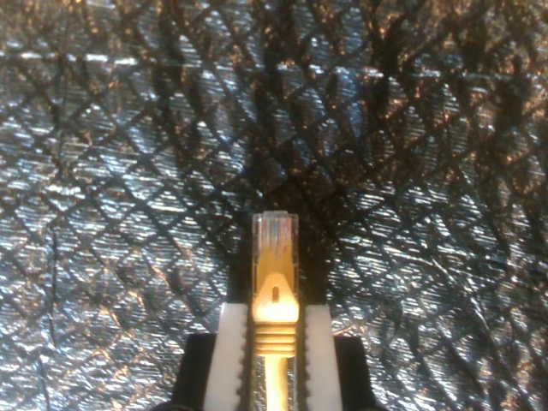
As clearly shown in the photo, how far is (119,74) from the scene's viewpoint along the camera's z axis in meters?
0.120

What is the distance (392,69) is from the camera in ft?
0.395

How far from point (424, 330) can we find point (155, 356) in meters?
0.074

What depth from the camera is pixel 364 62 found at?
120 mm

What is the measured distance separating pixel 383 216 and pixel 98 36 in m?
0.079

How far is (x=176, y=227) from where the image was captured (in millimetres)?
133

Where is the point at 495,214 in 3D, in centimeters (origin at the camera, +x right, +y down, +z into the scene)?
(5.4, 0.3, 13.3)

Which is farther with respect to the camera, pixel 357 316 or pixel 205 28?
pixel 357 316

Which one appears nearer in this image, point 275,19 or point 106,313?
point 275,19

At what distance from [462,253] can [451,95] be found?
0.041m

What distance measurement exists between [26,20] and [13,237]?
53mm

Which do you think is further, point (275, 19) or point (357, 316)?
point (357, 316)

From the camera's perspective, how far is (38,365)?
0.473 ft

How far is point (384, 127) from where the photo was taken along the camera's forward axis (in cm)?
12.5

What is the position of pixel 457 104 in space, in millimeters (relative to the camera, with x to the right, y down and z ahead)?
(42, -23, 123)

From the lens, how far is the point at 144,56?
118mm

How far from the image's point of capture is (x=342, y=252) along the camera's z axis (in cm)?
13.5

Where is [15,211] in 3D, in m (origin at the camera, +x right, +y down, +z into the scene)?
(-0.065, 0.002, 0.130)

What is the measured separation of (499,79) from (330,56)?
0.040 meters

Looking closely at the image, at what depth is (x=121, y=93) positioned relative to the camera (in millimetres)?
121

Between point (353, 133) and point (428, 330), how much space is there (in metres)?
0.059
